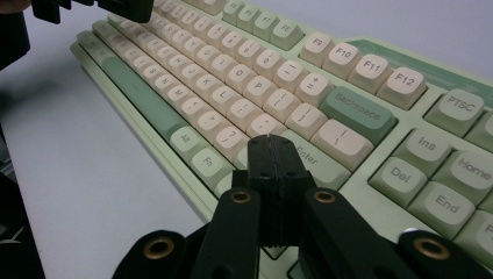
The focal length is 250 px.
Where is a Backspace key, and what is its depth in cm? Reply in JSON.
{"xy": [356, 114], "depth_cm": 13.1}
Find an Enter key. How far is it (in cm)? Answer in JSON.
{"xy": [312, 159], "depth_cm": 12.7}
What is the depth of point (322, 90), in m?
0.143
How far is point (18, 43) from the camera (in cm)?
23.2
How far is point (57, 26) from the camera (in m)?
0.345
